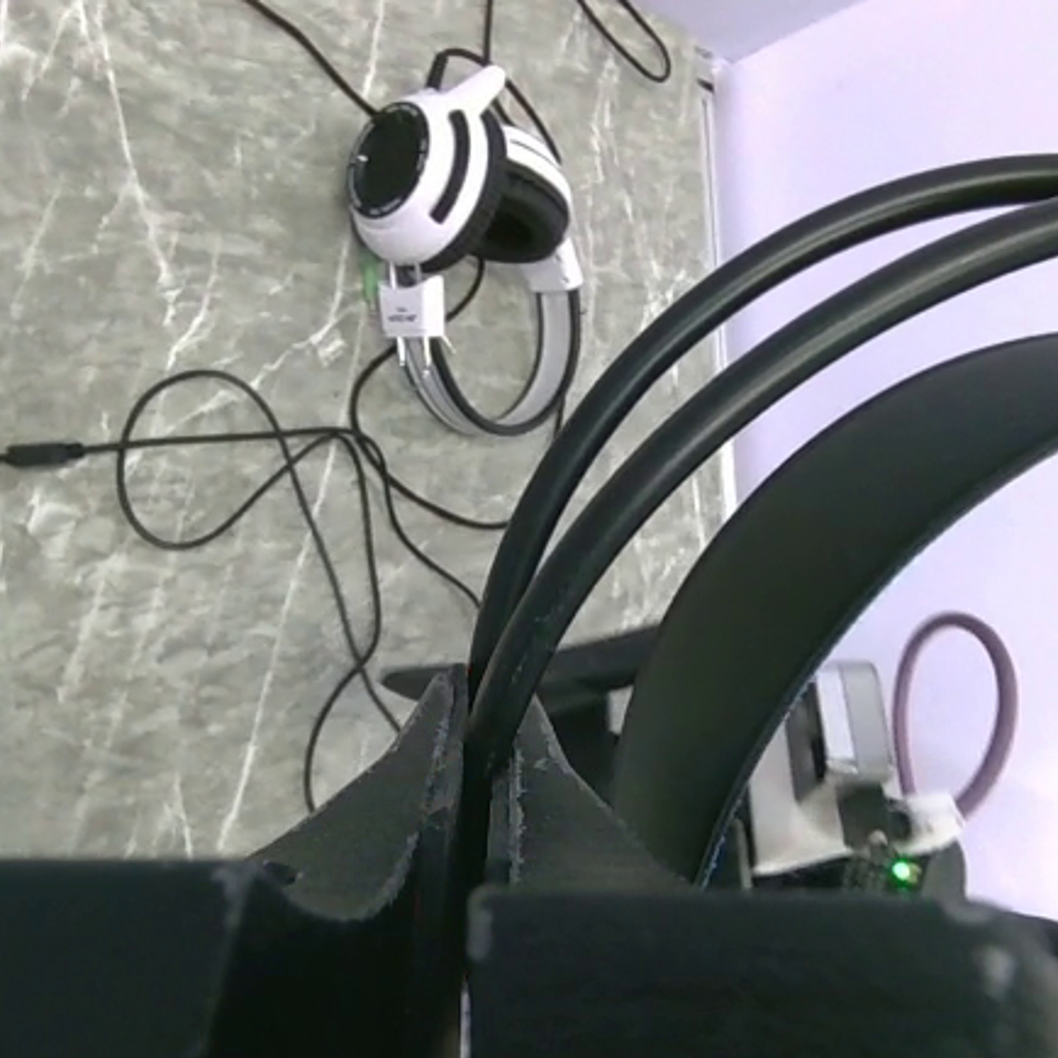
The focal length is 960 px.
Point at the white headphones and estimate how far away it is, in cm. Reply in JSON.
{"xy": [452, 184], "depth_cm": 52.2}
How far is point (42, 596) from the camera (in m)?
0.455
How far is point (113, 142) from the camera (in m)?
0.482
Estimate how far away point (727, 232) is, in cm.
89.6
